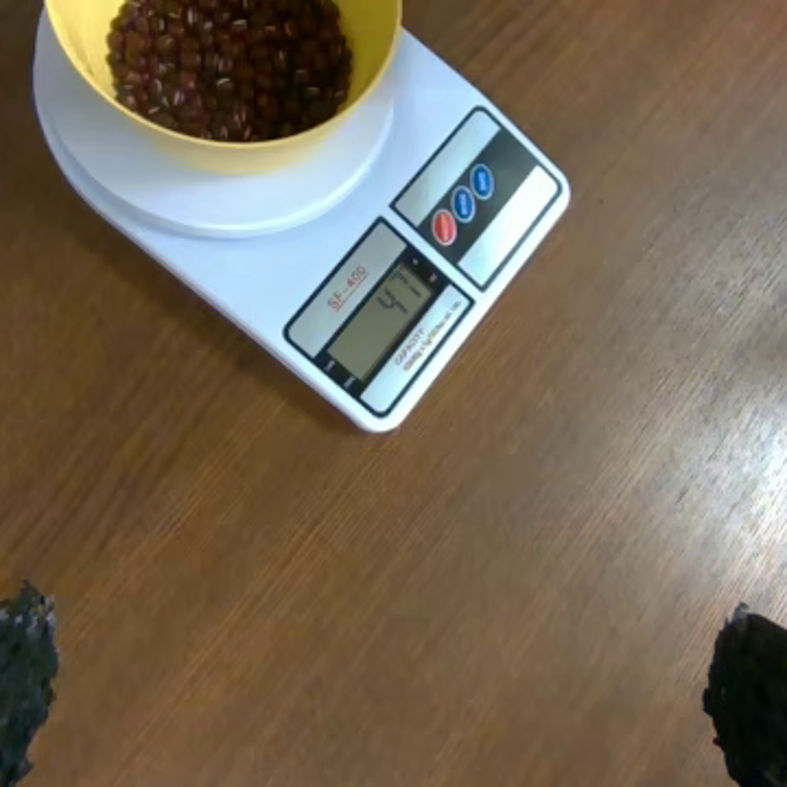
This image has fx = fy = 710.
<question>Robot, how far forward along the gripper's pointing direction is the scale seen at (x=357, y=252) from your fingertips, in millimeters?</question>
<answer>224</answer>
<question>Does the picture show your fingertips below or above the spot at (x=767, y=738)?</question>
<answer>Above</answer>
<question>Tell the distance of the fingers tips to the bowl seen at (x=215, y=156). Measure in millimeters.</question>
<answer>197</answer>
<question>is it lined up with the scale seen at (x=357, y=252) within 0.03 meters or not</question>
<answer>Yep</answer>
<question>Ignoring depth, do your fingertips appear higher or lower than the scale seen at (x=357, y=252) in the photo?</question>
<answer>Lower</answer>
